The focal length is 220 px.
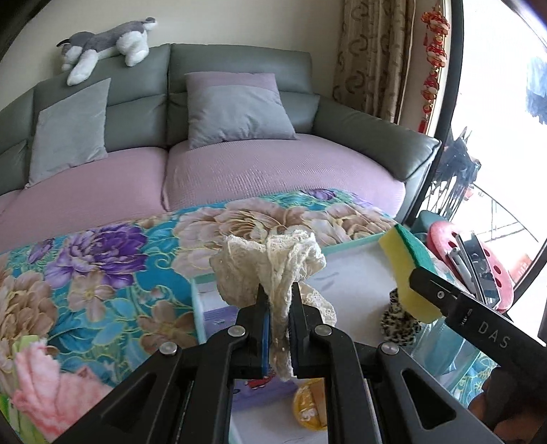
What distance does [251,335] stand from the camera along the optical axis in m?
0.073

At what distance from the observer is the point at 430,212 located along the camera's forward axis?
2.996 ft

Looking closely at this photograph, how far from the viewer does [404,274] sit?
154 mm

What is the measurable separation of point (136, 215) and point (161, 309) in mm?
244

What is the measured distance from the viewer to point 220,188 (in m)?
0.469

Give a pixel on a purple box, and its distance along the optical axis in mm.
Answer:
(219, 316), 199 mm

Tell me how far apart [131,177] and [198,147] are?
263 millimetres

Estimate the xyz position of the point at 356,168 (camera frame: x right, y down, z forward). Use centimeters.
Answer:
(26.4, -17.1, 64.7)

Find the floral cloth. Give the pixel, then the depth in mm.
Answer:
(99, 259), 246 mm

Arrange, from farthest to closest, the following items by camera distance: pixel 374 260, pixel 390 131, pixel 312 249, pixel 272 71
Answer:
pixel 272 71, pixel 390 131, pixel 374 260, pixel 312 249

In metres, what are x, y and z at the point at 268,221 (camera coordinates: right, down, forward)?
(-0.008, 0.000, 0.360)

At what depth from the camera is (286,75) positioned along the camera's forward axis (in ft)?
3.124

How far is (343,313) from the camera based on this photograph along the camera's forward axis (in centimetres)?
22.1

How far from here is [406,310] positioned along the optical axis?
144 mm

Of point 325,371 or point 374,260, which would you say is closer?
point 325,371

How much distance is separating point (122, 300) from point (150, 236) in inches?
4.76

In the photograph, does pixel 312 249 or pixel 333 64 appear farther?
pixel 333 64

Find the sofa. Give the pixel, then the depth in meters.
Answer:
[241,67], 0.834 meters

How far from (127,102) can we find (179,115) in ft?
0.856

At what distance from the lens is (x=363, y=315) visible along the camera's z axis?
0.218 m
